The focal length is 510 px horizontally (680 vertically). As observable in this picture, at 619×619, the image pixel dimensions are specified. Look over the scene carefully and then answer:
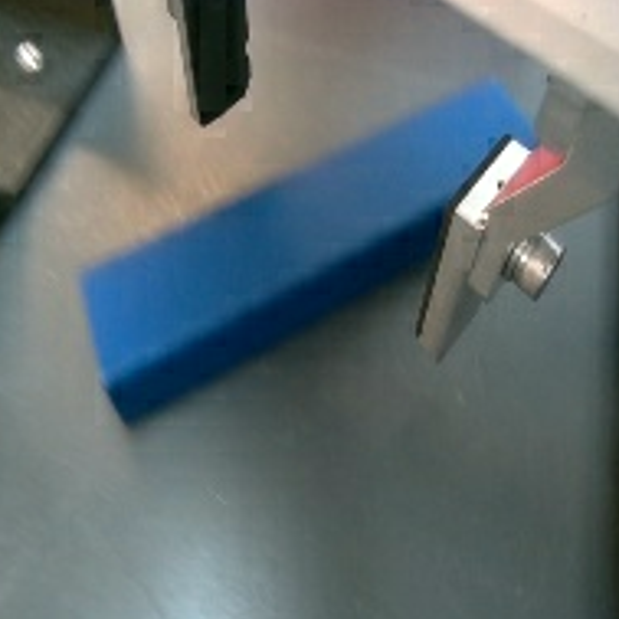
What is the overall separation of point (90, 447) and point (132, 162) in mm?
86

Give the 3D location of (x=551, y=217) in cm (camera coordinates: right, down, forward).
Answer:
(4.6, -1.3, 9.7)

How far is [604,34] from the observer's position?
6.1 centimetres

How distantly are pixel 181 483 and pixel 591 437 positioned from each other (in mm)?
117

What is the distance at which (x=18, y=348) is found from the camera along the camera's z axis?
16.0 centimetres

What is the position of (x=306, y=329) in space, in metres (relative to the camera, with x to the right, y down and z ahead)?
(-0.001, 0.005, 0.163)

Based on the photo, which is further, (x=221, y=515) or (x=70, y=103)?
(x=70, y=103)

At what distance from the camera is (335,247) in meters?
0.151

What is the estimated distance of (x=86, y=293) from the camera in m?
0.144

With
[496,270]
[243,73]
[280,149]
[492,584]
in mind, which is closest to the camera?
[496,270]

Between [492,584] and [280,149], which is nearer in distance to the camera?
[492,584]

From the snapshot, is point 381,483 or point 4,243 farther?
point 4,243

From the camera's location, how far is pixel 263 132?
0.199 metres

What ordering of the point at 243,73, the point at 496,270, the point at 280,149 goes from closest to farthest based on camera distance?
1. the point at 496,270
2. the point at 243,73
3. the point at 280,149

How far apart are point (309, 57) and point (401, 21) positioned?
46mm

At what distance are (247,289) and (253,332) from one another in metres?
0.011

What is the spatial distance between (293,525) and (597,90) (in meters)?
0.106

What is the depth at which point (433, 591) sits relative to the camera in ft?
0.434

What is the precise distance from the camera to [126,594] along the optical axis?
131 mm

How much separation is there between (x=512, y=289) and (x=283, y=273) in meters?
0.078

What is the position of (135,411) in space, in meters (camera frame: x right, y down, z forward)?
(-0.050, 0.022, 0.146)

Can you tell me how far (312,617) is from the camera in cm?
12.9

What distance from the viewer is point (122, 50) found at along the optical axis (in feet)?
0.722
